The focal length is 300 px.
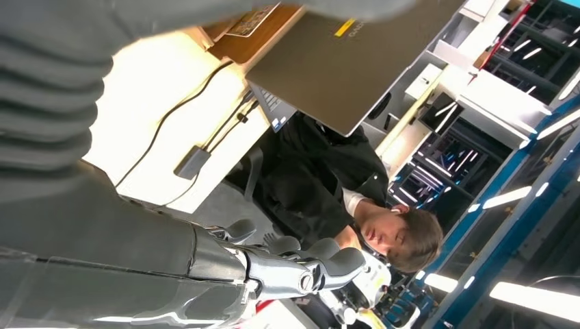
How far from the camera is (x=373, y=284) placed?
1.957m

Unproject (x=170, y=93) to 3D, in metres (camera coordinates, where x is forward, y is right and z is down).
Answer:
(0.452, -0.182, -0.115)

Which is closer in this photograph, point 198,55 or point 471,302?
point 198,55

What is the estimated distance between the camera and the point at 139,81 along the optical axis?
0.401 m

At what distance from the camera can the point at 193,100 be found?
49.6cm

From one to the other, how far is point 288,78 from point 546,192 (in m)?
4.472

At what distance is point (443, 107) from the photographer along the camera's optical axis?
110.29 inches

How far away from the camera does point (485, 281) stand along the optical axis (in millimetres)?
3548

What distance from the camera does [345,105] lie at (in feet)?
1.366

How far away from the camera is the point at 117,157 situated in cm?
45.0

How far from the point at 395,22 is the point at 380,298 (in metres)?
1.912

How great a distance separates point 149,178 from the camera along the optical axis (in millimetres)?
533

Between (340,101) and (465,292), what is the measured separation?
4069mm

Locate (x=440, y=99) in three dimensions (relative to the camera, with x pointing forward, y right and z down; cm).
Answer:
(283.9, 146.3, -67.1)

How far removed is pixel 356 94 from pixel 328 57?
9.7cm

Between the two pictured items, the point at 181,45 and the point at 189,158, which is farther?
the point at 189,158

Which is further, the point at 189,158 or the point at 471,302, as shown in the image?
the point at 471,302

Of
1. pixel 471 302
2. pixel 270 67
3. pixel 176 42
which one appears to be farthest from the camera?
pixel 471 302

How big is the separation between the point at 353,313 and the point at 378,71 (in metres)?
1.872

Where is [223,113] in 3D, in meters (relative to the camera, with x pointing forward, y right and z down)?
(0.577, -0.129, -0.107)

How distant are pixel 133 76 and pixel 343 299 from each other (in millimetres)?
1926

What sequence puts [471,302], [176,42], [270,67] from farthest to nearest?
[471,302] → [270,67] → [176,42]

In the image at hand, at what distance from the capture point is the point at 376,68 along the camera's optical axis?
0.426 m
